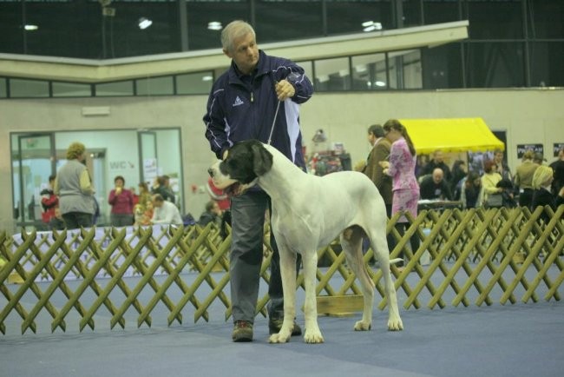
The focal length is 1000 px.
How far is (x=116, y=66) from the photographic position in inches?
872

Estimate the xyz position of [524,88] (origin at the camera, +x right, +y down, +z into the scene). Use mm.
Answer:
(6343, -2621, 26281)

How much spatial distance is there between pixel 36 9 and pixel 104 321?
16.3 meters

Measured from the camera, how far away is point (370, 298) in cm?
604

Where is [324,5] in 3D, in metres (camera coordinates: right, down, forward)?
(1.05, -4.56, 25.09)

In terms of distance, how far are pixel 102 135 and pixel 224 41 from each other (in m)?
17.2

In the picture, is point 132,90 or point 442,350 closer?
point 442,350

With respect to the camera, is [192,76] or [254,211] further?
[192,76]

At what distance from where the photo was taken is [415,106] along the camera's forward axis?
2481 cm

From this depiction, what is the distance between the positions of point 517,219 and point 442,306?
4.59 feet

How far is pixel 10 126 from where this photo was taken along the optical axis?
2170 cm

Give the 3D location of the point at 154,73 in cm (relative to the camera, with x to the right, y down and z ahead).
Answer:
(-282, -255, 2227)

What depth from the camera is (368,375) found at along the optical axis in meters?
4.20

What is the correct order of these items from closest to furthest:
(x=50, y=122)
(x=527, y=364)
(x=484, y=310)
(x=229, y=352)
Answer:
(x=527, y=364)
(x=229, y=352)
(x=484, y=310)
(x=50, y=122)

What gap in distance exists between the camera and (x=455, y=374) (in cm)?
409

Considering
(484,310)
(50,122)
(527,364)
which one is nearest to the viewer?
(527,364)

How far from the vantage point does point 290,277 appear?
5527mm

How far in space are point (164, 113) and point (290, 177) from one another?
17606mm

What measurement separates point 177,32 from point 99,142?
131 inches

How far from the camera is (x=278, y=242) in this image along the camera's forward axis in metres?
5.49

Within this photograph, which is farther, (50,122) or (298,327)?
(50,122)

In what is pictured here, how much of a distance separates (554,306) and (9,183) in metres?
16.5

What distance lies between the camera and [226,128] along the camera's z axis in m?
5.88
